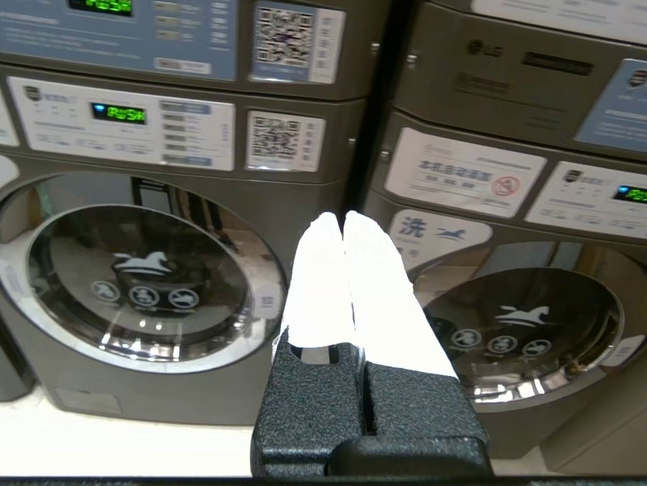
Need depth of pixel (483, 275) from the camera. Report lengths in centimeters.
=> about 74cm
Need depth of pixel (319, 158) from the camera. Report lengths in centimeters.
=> about 62cm
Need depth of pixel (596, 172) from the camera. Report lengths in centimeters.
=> about 59cm
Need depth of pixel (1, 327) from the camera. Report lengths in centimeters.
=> about 98cm
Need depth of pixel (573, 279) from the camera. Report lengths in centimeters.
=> about 75cm
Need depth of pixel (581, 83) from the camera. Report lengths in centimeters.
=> about 51cm
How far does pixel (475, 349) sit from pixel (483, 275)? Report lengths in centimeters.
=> about 23cm
